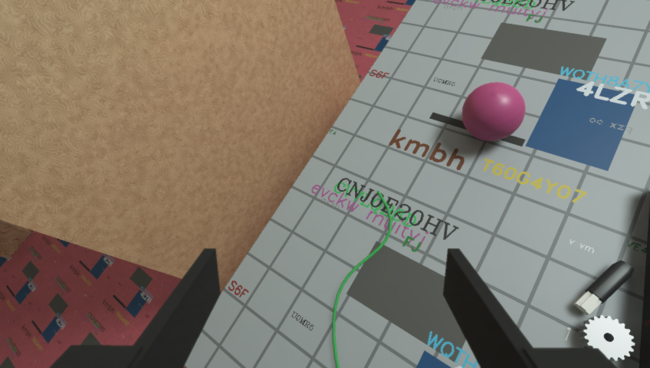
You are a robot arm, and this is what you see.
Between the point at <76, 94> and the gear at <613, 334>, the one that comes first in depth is the gear at <613, 334>.
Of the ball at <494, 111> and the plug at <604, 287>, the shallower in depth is the plug.
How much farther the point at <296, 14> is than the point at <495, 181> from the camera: 0.432 meters.
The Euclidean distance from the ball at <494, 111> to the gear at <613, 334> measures 0.208 meters.
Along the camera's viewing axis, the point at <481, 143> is 0.391 meters out.
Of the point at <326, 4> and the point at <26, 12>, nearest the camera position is the point at <26, 12>.
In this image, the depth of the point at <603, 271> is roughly 0.306 meters.
